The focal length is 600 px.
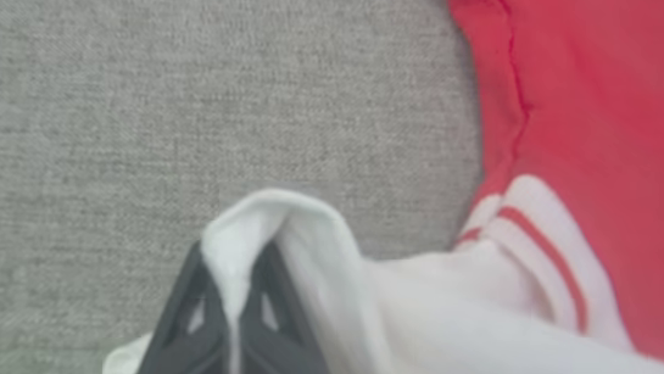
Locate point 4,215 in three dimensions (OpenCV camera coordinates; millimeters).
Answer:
(-61, 5, 104)

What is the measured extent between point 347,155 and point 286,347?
0.060 m

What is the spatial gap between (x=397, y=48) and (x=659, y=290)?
0.255 feet

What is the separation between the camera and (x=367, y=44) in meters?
0.150

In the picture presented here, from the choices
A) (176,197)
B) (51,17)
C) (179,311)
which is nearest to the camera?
(179,311)

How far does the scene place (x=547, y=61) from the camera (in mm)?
155

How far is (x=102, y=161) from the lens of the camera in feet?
0.377

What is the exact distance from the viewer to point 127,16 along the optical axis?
14.1 centimetres

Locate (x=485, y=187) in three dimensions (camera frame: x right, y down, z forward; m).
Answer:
(0.031, 0.000, 0.127)

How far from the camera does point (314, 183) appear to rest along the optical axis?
12.1 centimetres

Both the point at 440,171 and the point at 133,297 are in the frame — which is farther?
the point at 440,171

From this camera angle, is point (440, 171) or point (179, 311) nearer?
point (179, 311)

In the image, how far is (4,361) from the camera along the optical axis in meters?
0.089

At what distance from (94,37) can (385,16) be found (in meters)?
0.073

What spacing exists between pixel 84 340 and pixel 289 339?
0.127 ft

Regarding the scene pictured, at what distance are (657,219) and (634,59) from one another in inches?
2.10

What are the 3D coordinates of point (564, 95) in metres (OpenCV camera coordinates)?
(0.054, -0.021, 0.148)

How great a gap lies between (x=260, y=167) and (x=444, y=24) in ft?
0.228

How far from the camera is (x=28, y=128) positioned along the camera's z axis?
116 mm

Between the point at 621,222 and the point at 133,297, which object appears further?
the point at 621,222

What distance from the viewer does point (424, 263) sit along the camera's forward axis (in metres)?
0.113

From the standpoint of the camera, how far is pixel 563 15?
0.170 meters

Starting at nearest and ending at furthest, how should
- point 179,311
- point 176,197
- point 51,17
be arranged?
point 179,311 → point 176,197 → point 51,17
